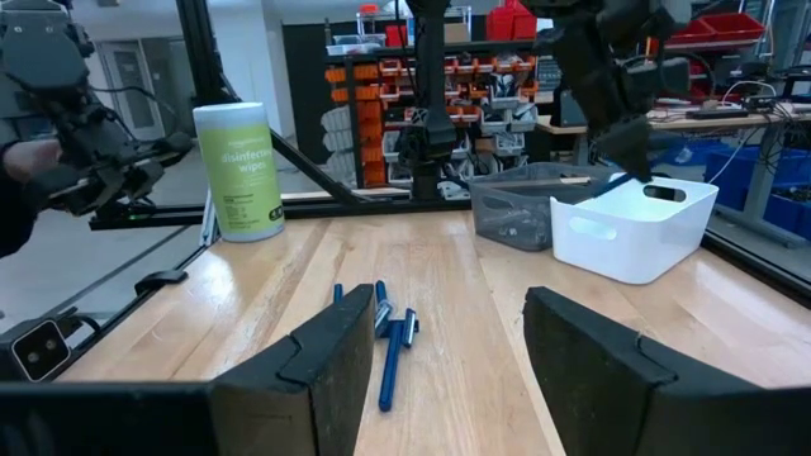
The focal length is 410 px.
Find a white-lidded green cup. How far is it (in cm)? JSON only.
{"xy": [232, 124], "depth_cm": 59.0}
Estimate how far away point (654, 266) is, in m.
0.461
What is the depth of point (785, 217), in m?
2.626
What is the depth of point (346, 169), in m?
2.929
